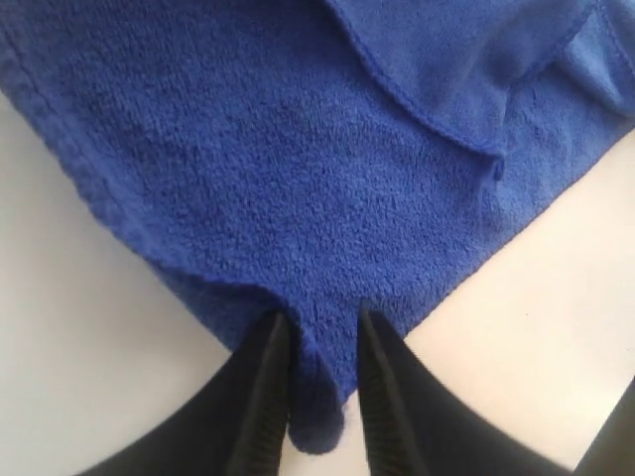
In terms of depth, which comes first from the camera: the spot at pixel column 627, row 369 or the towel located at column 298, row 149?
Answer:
the towel located at column 298, row 149
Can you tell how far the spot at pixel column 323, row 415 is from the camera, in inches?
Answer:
about 5.7 in
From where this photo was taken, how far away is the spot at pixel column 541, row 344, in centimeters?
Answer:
about 22.9 cm
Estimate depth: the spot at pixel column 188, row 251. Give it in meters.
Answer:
about 0.120 m
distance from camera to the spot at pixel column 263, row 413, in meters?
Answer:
about 0.106 m
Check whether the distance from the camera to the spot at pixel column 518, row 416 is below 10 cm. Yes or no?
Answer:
no
